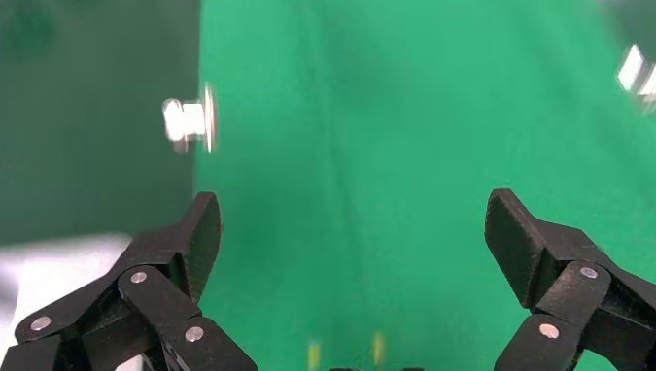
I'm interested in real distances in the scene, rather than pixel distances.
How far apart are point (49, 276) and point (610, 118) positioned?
65.7 cm

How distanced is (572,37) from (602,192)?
0.219 m

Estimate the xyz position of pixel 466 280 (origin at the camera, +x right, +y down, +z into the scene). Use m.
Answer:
(0.136, 0.093, 0.419)

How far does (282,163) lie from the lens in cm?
48.8

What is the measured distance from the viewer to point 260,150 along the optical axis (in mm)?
496

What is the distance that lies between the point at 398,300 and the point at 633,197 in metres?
0.270

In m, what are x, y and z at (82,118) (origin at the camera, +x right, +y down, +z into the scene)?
(-0.323, -0.087, 0.551)

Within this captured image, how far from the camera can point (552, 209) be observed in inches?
17.41

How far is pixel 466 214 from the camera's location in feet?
1.467

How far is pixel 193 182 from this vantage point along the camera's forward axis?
1.605ft

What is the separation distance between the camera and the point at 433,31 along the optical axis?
1.813 feet

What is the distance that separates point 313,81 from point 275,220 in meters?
0.187

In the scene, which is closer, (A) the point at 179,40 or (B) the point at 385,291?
(B) the point at 385,291

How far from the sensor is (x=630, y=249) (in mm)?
420

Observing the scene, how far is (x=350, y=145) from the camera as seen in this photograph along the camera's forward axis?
0.491 metres

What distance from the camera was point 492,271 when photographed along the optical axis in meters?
0.420

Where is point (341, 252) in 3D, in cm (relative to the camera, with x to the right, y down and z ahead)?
(1.4, 6.9, 44.1)

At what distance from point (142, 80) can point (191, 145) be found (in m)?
0.138
